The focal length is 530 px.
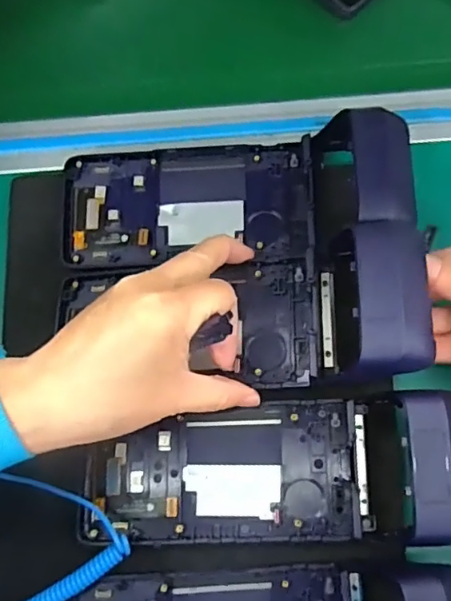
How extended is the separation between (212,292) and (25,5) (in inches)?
14.37

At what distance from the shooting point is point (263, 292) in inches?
12.58

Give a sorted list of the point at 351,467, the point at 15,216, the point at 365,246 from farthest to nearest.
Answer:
the point at 15,216, the point at 351,467, the point at 365,246

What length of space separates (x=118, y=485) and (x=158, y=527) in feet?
0.114

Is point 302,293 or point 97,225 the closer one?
point 302,293

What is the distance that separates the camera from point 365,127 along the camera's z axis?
31.0 centimetres

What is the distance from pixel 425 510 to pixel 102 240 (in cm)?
25.7

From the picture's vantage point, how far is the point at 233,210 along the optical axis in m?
0.360

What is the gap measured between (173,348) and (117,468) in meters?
0.107

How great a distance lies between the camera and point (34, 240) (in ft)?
1.224

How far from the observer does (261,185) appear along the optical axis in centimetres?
36.1

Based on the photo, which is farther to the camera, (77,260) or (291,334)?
(77,260)

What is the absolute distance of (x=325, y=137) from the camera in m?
0.352

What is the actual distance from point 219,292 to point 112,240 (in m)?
0.125

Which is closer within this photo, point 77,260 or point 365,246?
point 365,246

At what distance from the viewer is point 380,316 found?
0.252 m

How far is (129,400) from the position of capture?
0.823 ft

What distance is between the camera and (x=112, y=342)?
243 mm

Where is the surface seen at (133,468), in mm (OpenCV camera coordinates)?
(-55, 103, 318)

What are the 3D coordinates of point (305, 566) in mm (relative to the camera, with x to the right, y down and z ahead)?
(45, 152, 286)

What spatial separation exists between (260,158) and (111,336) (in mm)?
181

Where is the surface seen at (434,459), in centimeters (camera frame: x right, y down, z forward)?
(10.6, 8.1, 25.2)

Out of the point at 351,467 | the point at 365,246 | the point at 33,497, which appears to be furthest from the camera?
the point at 33,497
